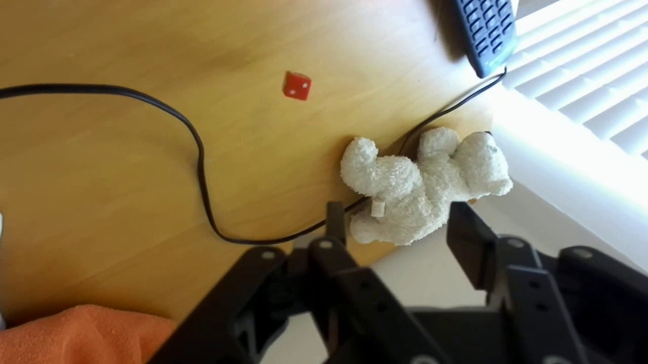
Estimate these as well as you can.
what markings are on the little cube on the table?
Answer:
white dots
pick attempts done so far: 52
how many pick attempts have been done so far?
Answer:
52 pick attempts
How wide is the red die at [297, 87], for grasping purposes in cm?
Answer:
2.2 cm.
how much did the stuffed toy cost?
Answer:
can't tell from the photo
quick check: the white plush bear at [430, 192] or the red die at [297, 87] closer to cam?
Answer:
The red die.
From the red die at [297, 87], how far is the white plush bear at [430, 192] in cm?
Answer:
18.6 cm.
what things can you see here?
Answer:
a die, a plush toy, a black cable, part of a keyboard, an orange cloth, blinds and a gripper
